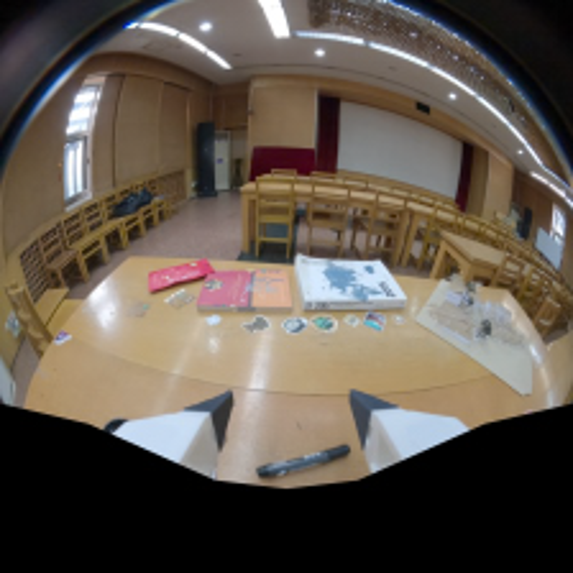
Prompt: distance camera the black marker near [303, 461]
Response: 23.3 centimetres

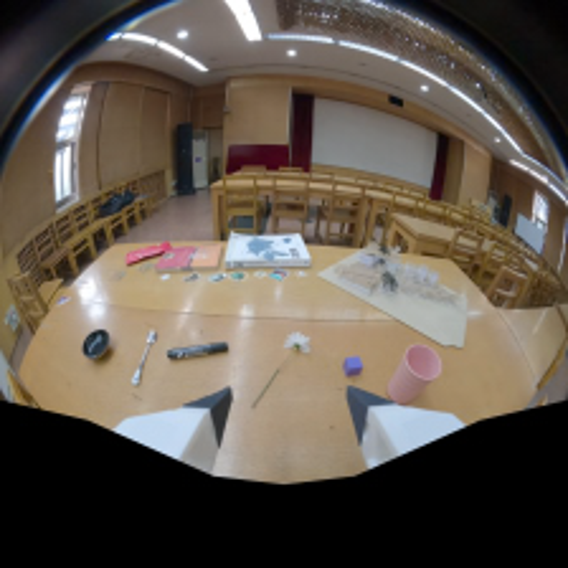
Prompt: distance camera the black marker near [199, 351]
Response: 41.9 centimetres

